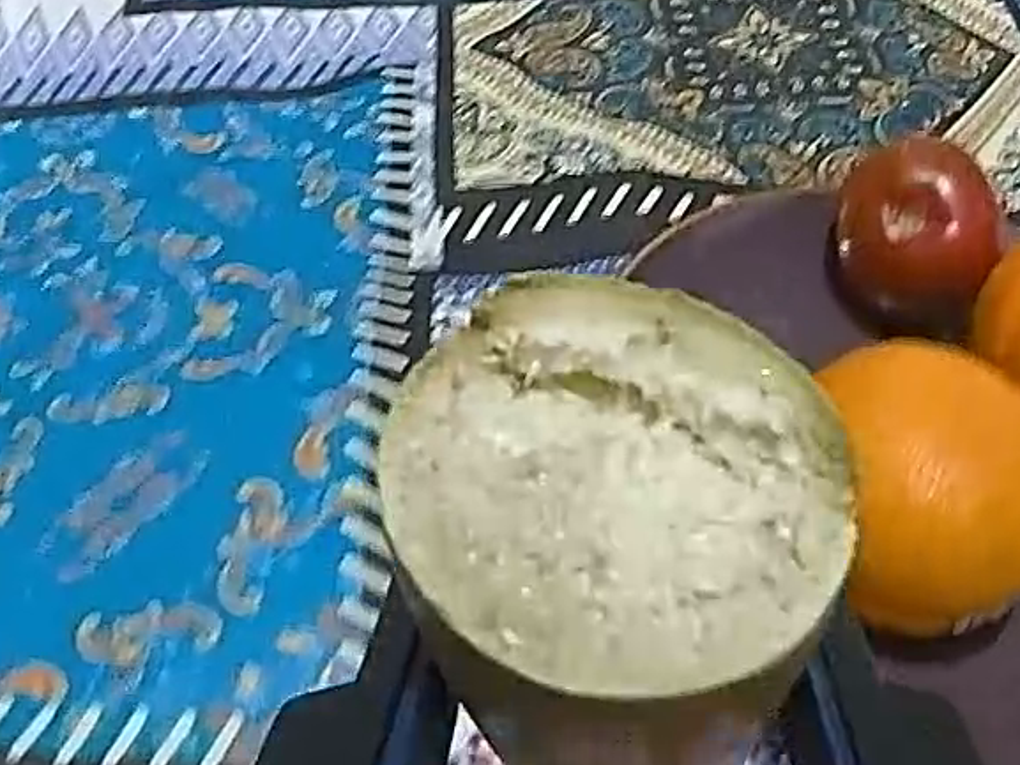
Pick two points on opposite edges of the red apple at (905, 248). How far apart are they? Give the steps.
Physical size ≈ 5.2 cm
Edge pixels: (871, 317), (956, 148)
Size in pixels = √((956 - 871)² + (317 - 148)²) = 189 px
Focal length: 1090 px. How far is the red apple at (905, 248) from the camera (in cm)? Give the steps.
Distance from the camera = focal length · physical size / size in pixels = 1090 · 5.2 / 189 = 30.0 cm
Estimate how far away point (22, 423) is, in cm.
23.8
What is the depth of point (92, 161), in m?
0.349
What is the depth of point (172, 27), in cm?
37.8
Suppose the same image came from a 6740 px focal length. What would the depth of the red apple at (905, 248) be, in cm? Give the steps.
Distance from the camera = focal length · physical size / size in pixels = 6740 · 5.2 / 189 = 185.4 cm
